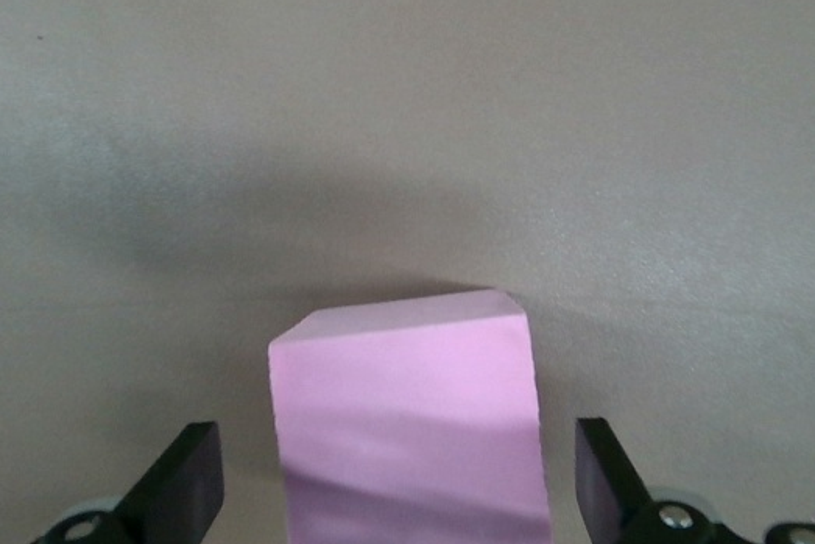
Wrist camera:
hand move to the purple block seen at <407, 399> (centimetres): right: 0.3, then up: 1.8, then back: 2.2
